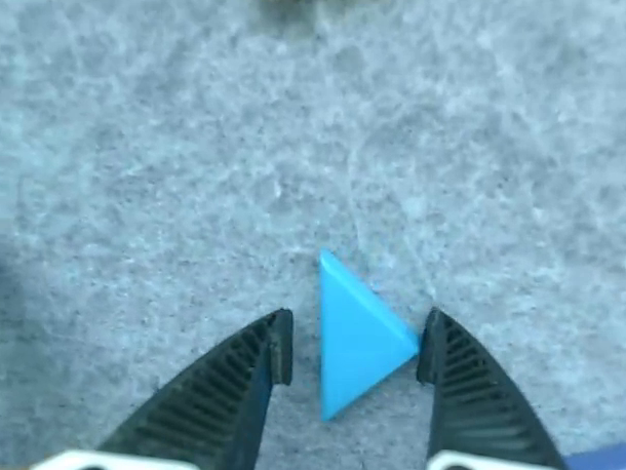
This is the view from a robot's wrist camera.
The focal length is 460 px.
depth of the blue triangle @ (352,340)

112 mm

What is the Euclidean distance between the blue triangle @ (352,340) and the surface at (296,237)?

29 mm

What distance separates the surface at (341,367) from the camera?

115 mm

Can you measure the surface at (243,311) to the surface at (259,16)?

73 mm

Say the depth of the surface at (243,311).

126 mm

